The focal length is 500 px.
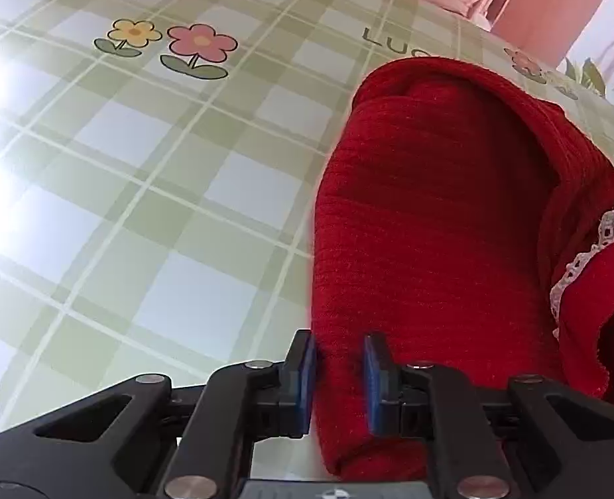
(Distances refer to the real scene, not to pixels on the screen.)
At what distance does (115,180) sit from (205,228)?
4.3 cm

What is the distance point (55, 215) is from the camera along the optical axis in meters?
0.176

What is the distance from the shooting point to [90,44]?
0.245 metres

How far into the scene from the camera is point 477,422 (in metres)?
0.078

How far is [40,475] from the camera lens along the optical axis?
0.060m

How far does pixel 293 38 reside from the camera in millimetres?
303

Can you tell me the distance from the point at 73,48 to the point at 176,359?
0.185 meters

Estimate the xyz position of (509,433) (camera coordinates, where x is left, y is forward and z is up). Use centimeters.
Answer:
(-3.7, 8.3, -3.4)

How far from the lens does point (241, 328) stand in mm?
173

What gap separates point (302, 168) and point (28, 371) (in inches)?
5.74

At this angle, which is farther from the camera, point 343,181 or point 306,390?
point 343,181

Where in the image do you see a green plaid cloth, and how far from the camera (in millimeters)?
(96,174), 193 millimeters

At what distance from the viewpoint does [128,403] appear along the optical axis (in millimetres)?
87

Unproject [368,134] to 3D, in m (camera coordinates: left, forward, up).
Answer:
(-0.027, 0.216, 0.051)

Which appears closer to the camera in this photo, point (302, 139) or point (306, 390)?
point (306, 390)

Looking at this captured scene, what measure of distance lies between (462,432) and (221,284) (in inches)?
4.76

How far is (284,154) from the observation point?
0.232 metres

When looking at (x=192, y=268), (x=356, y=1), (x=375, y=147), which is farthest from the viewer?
(x=356, y=1)
